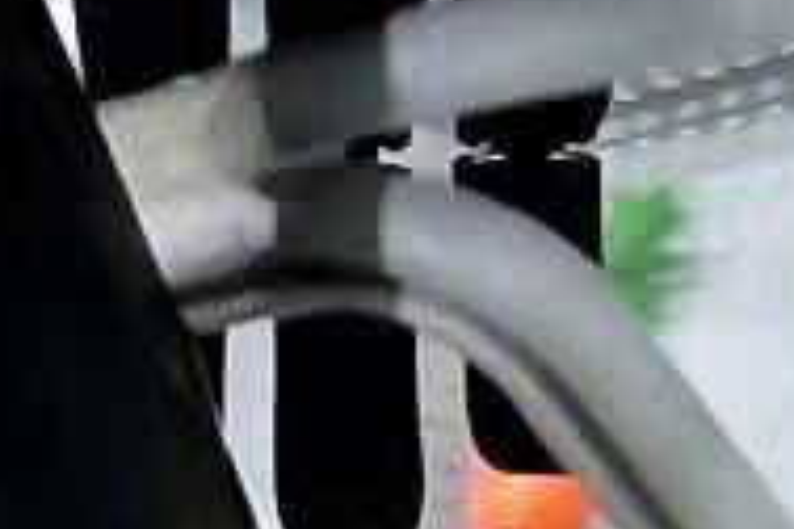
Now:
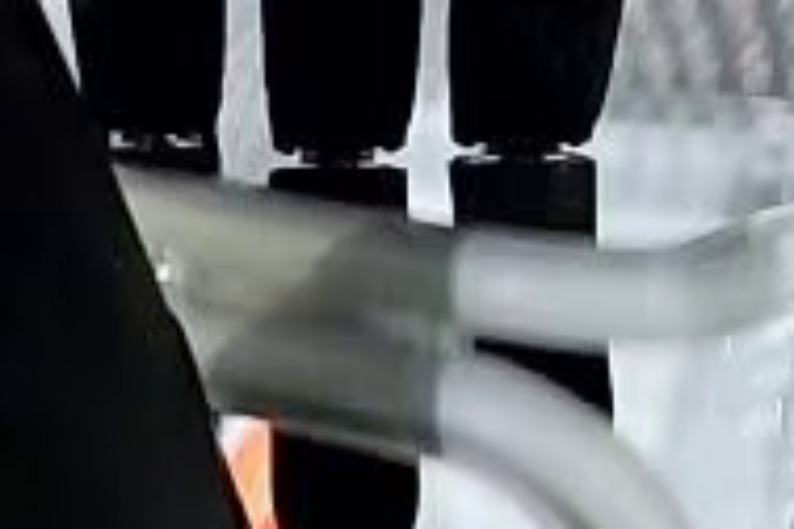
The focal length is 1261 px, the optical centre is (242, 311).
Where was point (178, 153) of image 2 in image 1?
moved
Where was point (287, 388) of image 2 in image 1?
moved
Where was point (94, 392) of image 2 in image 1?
on the gripper
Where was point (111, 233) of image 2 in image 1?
on the gripper
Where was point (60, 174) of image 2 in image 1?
on the gripper
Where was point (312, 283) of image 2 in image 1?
moved
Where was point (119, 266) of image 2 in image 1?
on the gripper
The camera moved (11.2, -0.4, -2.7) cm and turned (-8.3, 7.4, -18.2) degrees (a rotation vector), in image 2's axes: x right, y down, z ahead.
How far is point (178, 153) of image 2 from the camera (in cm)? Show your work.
Same point in image 1: it moved, so can't triangulate
Estimated depth ≈ 12.6 cm
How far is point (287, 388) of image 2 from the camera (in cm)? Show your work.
Same point in image 1: it moved, so can't triangulate
Estimated depth ≈ 11.5 cm
